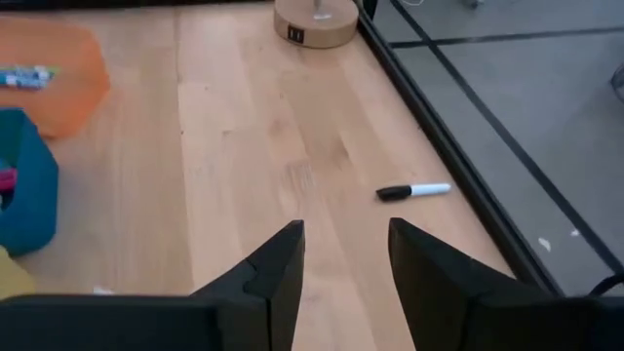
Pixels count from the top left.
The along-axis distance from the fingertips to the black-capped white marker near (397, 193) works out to 21.9cm.
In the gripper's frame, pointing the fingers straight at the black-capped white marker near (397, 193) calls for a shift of 8.0cm to the right and 8.2cm down.
